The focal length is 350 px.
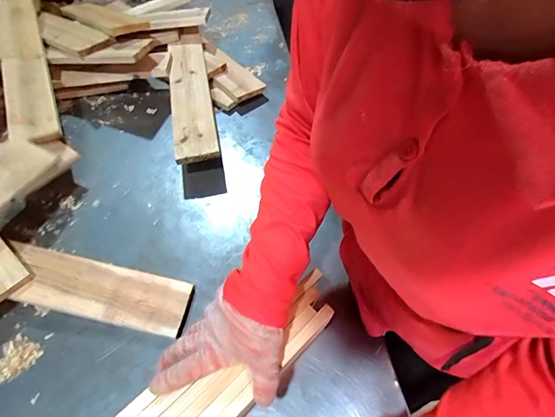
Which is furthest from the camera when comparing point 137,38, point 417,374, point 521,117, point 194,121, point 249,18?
point 249,18

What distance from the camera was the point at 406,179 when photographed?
0.723 feet

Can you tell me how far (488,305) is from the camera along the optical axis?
0.203 metres

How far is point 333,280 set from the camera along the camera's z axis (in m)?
0.531

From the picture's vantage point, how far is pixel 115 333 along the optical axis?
493 mm

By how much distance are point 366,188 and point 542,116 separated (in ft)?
0.368

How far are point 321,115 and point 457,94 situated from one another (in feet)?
0.348

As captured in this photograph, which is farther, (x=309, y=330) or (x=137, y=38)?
(x=137, y=38)

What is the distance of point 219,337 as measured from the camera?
0.364 metres

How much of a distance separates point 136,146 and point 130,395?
451 millimetres

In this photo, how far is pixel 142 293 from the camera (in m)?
0.503

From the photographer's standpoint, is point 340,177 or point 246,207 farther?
point 246,207

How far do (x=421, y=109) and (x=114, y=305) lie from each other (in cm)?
46.7

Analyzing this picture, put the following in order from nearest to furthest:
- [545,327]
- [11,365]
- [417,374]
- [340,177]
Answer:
[545,327]
[340,177]
[11,365]
[417,374]

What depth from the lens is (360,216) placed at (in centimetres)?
25.6

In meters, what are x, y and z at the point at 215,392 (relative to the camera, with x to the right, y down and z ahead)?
(-0.067, 0.198, 0.375)

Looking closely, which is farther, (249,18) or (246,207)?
(249,18)

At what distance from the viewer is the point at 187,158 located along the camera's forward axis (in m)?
0.605

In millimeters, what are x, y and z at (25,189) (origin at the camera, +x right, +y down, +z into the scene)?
(-394, -29, 544)

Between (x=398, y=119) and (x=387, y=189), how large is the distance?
45mm

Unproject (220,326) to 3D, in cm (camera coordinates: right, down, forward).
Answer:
(-6.0, 12.4, 36.6)

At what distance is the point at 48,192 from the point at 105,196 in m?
0.105

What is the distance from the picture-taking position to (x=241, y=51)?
888 mm
